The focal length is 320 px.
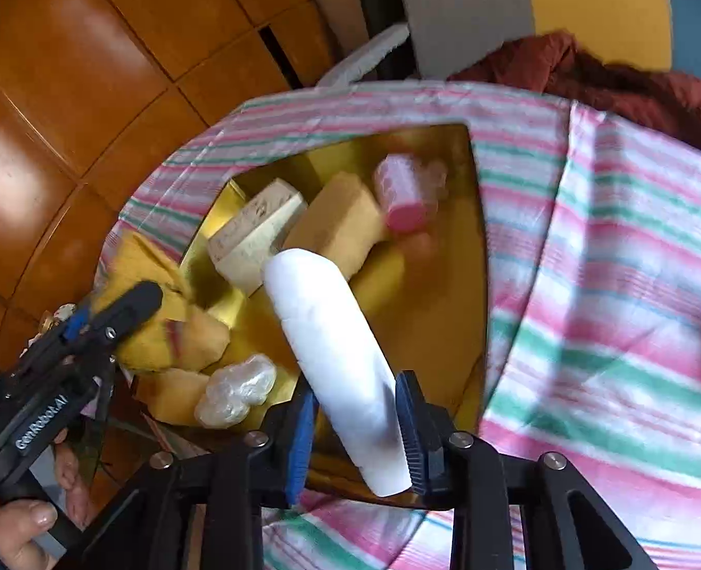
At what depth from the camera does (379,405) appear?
110 millimetres

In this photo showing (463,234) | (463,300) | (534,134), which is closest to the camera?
(463,300)

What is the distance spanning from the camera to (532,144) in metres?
0.254

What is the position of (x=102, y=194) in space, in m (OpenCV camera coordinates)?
(-0.665, -0.248, 0.633)

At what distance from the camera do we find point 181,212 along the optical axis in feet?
1.568

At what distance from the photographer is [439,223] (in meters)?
0.246

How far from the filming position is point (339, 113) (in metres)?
0.431

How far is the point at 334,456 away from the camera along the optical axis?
0.183m

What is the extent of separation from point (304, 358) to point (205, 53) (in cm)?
106.4

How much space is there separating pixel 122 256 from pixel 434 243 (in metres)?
0.216

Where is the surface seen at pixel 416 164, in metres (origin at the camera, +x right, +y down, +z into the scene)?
(0.056, -0.104, 0.254)

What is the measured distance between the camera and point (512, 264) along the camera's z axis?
0.203 m

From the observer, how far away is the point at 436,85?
0.374 m

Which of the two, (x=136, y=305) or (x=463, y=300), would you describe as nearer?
(x=136, y=305)

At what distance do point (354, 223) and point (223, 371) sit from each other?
140 mm

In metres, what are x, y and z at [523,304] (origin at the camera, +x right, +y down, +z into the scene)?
(0.113, 0.012, 0.185)

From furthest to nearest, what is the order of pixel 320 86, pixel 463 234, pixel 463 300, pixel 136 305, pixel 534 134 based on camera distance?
pixel 320 86 → pixel 534 134 → pixel 463 234 → pixel 463 300 → pixel 136 305

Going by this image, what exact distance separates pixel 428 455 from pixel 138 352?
0.511 feet

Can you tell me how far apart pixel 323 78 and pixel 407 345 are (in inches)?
25.81

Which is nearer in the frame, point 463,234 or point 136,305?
point 136,305

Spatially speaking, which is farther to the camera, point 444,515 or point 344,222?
point 344,222

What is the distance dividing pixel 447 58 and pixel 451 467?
99.0 cm

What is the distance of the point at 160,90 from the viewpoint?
664 millimetres
